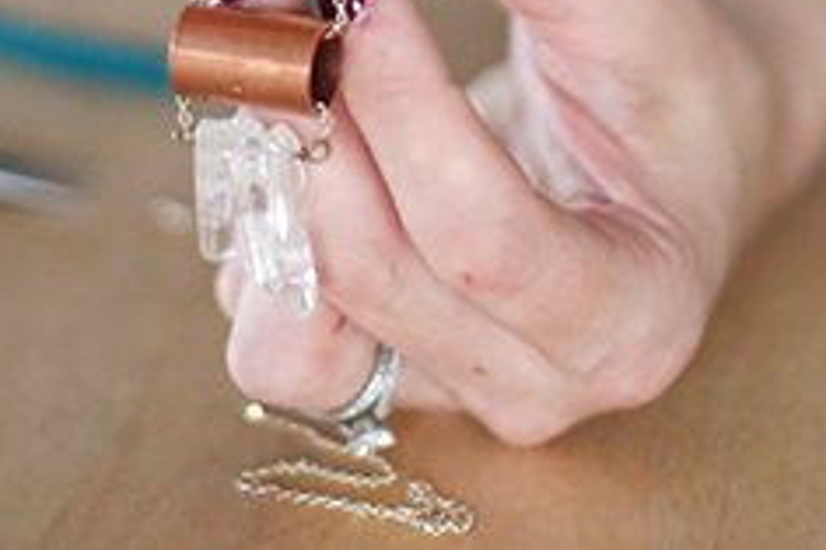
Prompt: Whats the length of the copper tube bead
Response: 2.6 centimetres.

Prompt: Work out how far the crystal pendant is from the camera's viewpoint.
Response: Estimated at 69.3 centimetres.

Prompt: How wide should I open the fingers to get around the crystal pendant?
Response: 1.9 centimetres or so.

